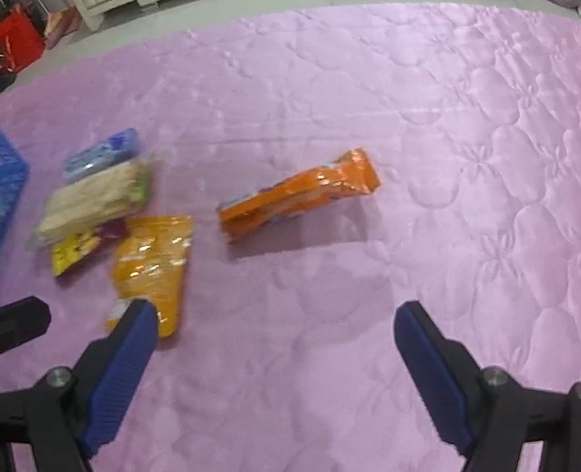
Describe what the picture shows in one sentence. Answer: A dark two-fingered gripper is held over a pink quilted cloth on which several small, colourful wrapped packets are lying, mostly grouped at the left.
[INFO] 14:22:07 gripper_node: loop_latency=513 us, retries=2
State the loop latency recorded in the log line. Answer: 513 us
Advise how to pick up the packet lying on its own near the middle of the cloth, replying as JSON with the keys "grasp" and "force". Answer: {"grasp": "close the jaws across its narrow width, near the middle", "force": "gentle, so the wrapper and contents aren't crushed"}
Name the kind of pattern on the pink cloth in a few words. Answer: Quilted, flower-like stitching
depth of the orange wrapper near (298, 195)
I need it in cm. Answer: 21.4 cm
Can you estimate how far the pink quilt near (477, 163) is from the orange wrapper near (298, 195)? I need it in cm. Answer: 13.8 cm
What's the z-distance of the pink quilt near (477, 163) from the camera? I need it in cm. Answer: 23.3 cm
How far back from the lens is the pouch near (153, 267)? I need it in cm. Answer: 22.9 cm
